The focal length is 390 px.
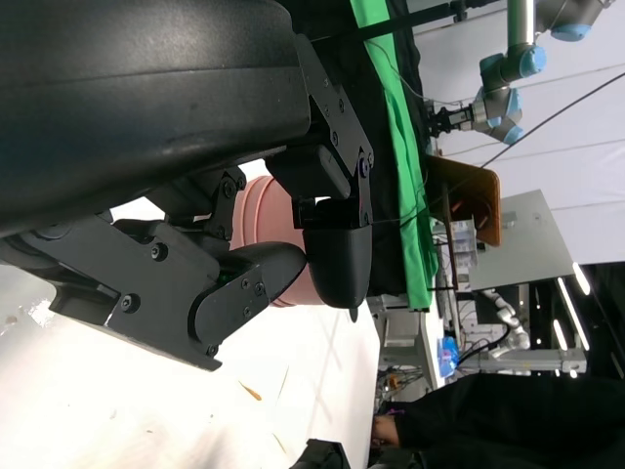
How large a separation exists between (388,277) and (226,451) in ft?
2.845

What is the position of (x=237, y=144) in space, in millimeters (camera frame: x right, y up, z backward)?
(-16, 18, -79)

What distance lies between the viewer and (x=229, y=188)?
0.466ft

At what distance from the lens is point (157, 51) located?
61 millimetres

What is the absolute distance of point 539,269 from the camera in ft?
4.749

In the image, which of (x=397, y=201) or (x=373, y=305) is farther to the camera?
(x=373, y=305)

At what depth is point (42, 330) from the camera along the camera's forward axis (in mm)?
202

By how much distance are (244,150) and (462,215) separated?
1254 millimetres

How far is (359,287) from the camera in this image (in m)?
0.152

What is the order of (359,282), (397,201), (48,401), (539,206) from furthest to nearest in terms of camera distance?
(539,206)
(397,201)
(48,401)
(359,282)

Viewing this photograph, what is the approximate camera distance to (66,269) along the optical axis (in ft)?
0.242

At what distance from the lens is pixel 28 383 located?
7.57 inches

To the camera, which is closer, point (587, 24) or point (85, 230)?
point (85, 230)

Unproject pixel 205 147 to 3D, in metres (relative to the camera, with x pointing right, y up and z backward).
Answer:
(-0.021, 0.016, -0.072)

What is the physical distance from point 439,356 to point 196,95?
1.658m

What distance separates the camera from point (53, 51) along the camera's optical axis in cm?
5.0

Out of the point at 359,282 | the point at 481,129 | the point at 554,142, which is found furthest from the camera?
the point at 554,142

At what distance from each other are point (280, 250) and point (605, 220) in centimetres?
271.1

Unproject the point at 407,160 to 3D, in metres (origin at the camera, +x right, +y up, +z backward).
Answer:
(0.246, 0.202, -1.063)

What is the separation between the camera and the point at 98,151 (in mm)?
56

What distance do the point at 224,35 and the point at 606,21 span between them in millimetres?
2297

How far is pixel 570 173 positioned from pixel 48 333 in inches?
98.92

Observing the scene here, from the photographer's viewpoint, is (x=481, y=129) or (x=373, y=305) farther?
(x=481, y=129)
